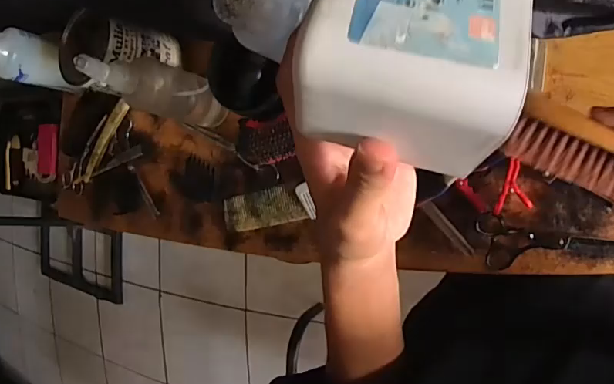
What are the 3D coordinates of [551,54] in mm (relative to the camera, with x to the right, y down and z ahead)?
(222, -122, 377)

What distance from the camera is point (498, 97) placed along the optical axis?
15.6 centimetres

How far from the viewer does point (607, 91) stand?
359 millimetres

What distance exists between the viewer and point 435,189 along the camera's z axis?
0.413 meters

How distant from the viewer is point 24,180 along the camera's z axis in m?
1.213

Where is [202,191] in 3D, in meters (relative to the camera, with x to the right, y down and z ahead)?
(-0.120, 0.002, 0.534)

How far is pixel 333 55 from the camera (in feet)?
0.525

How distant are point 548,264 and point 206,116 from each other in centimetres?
38.8

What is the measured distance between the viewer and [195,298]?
1.643 meters

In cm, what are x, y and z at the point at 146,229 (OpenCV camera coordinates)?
(-20.5, 5.3, 57.9)

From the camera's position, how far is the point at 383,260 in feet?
0.965

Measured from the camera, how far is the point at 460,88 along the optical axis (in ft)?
0.520

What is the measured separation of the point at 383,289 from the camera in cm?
30.8
